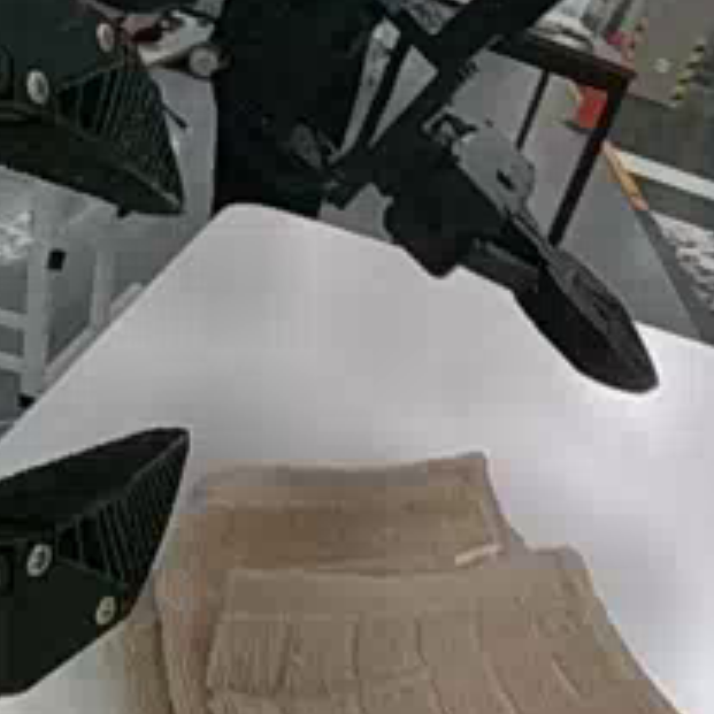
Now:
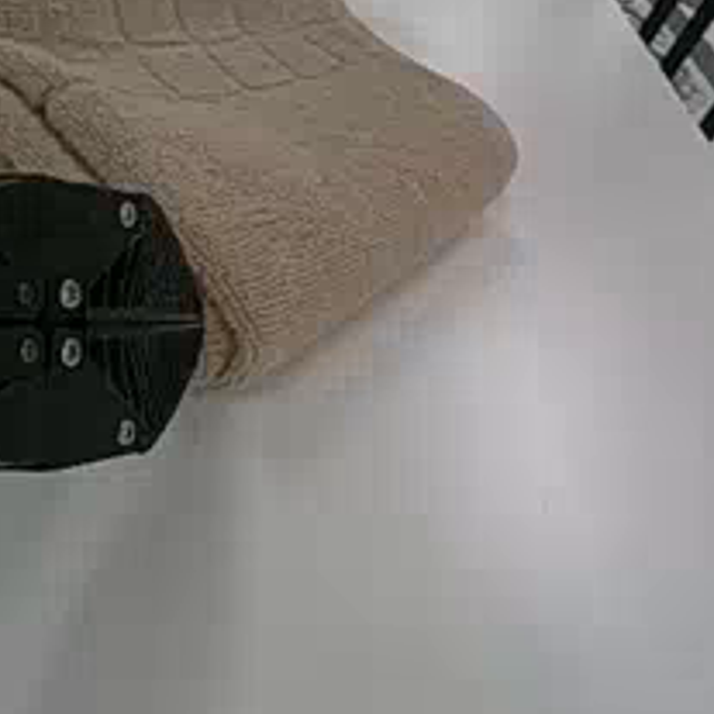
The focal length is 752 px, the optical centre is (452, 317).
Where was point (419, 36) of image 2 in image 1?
[645, 528]
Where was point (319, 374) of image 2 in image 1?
out of view
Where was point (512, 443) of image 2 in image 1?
out of view
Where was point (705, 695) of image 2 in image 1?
out of view
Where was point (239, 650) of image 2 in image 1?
out of view
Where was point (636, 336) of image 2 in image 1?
out of view
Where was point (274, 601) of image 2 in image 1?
out of view
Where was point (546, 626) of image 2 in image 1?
out of view
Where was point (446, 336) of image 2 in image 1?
out of view
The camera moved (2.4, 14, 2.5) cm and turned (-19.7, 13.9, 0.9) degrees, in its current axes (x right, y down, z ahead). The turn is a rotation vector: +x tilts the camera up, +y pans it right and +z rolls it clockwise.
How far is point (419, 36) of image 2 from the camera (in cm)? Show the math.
Same point in image 1: (645, 528)
Lens distortion: small
With the camera's turn undone = (645, 528) rotated by (19.7, -13.9, -0.9) degrees = (455, 259)
Shift in y = 259 − 36 = 223 px
Pixels from centre = 259 − 317 = -58 px
Depth = (focal length × move down − pixels from centre × move ahead) ÷ shift = (752 × 14 − (-58) × 2.5) ÷ 223 = (10528 − (-145)) ÷ 223 = 10673 ÷ 223 = 47.9 cm
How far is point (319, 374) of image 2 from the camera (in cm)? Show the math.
Same point in image 1: out of view, so can't triangulate
Depth by eye ≈ 25.7 cm
